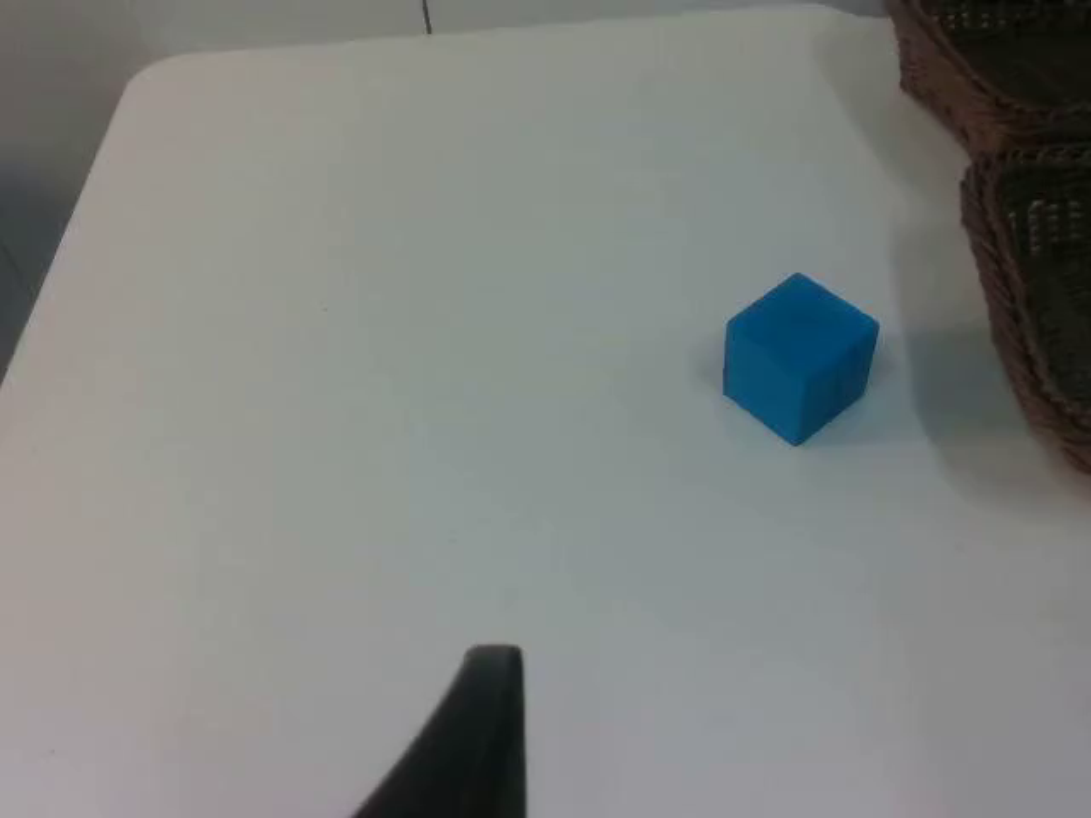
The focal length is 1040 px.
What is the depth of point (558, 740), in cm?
41.4
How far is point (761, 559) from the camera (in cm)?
45.9
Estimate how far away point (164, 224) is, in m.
0.640
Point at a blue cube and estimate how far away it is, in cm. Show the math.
Pixel: (802, 345)
Endpoints: (740, 312), (856, 399)
Size in the image = √((856 − 740)² + (399 − 312)²) = 145 px
Actual size ≈ 7.2 cm
Depth = focal length × actual size / size in the image = 1040 × 7.2 / 145 = 51.6 cm
